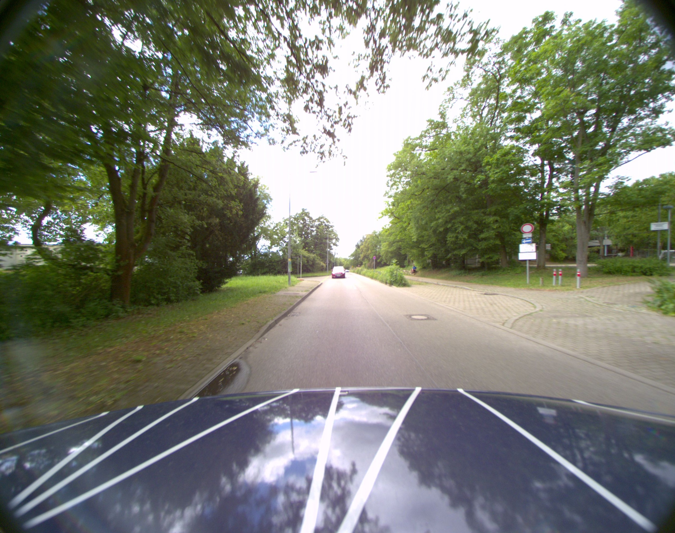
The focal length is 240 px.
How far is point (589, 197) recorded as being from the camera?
13.6 m

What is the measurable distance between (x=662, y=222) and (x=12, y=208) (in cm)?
2998

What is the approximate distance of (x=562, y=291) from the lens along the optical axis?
11.9 m

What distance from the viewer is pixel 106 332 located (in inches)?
213

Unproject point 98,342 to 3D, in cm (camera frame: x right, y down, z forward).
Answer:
(-490, 149, 483)

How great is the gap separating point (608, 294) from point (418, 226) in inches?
523

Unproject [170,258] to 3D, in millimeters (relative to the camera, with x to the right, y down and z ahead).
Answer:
(-6232, -414, 8791)

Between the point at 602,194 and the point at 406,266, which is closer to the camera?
the point at 602,194

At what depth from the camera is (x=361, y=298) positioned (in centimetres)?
1270

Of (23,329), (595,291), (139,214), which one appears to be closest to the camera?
(23,329)

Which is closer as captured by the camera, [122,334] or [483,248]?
[122,334]

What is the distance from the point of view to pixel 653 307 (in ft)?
22.8

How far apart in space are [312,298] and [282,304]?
108 inches

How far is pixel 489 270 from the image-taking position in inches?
868

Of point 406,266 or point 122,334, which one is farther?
point 406,266

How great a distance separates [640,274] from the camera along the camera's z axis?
1385cm

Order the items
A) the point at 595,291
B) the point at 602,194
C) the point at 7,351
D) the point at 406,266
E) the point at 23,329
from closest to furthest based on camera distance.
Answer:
the point at 7,351 < the point at 23,329 < the point at 595,291 < the point at 602,194 < the point at 406,266

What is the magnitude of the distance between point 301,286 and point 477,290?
12.1 meters

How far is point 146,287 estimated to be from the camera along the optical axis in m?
7.89

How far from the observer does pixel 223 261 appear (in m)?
12.7

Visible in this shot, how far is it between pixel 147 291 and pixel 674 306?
1611 centimetres

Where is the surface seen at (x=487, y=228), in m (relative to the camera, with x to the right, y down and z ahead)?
(12.18, -3.36, 19.47)

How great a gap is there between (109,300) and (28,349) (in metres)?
2.46
